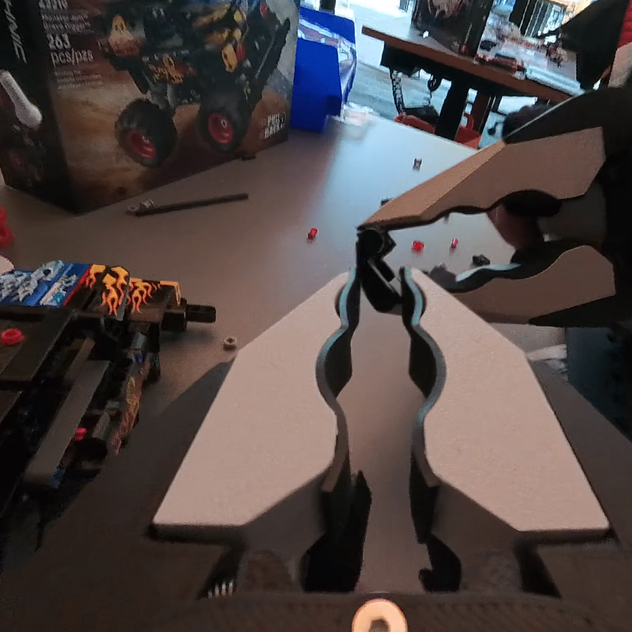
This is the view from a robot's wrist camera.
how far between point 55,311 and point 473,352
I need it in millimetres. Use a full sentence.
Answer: From point 55,311 to point 473,352 it is 149 millimetres.
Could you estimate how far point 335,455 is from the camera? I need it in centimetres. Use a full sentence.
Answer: The camera sees point 335,455 at a depth of 7.4 centimetres.
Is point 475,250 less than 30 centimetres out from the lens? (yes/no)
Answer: no
